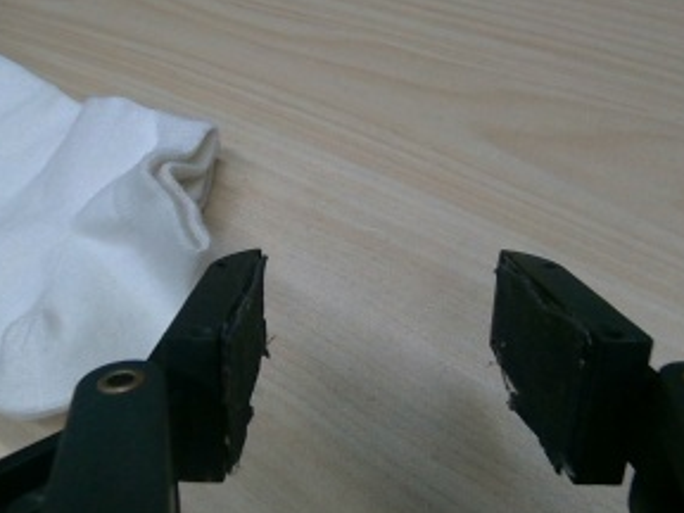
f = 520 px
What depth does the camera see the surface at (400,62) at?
It's about 191 millimeters away.
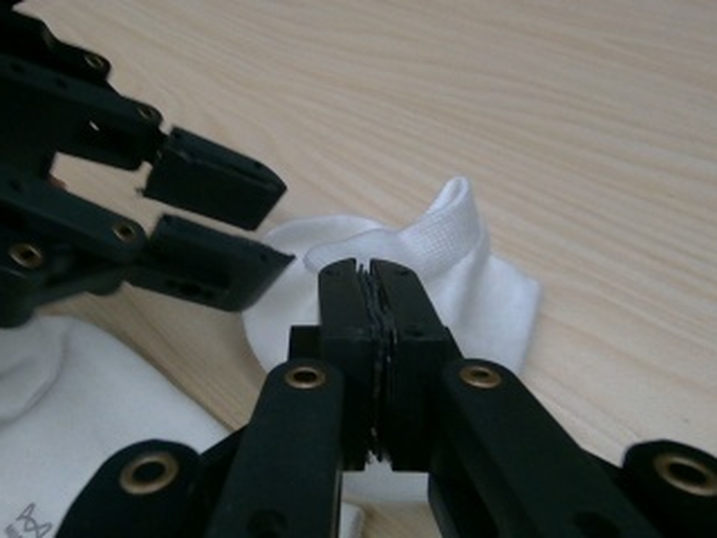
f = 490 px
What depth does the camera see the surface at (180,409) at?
It's about 165 millimeters away.
